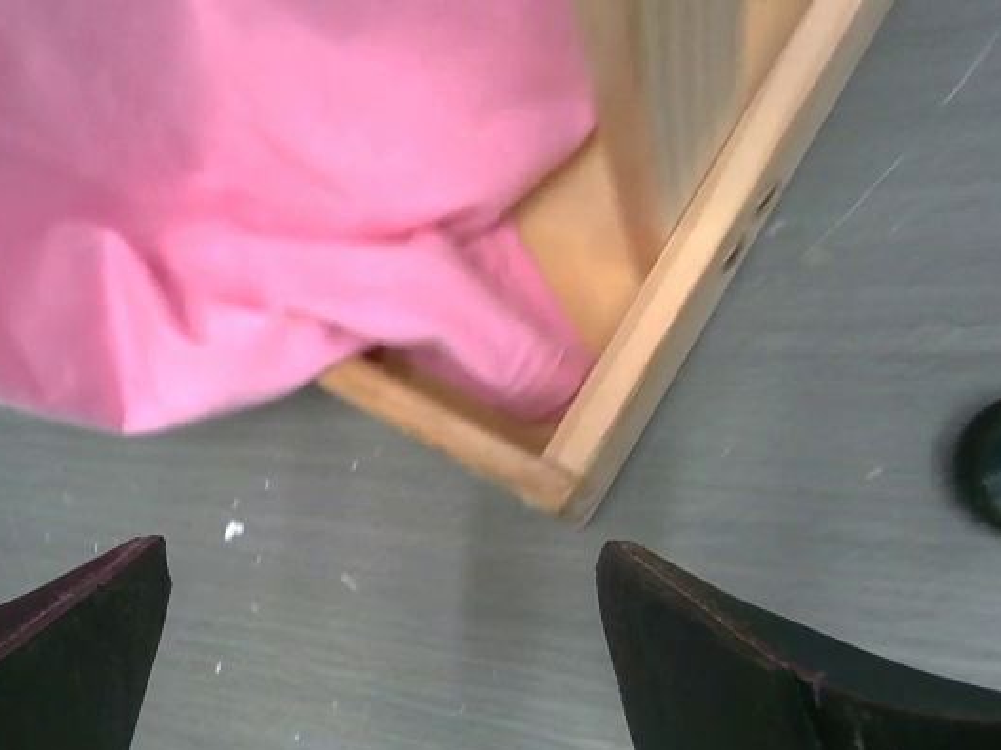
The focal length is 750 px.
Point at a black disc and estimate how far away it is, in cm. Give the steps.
Location: (982, 452)
Edge pixels: (981, 412), (981, 518)
Size in pixels = 518 − 412 = 106 px
Physical size ≈ 3.4 cm
Depth = focal length × physical size ÷ size in pixels = 750 × 3.4 ÷ 106 = 24.1 cm
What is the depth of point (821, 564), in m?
0.256
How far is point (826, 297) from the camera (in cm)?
26.7
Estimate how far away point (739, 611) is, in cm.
10.2
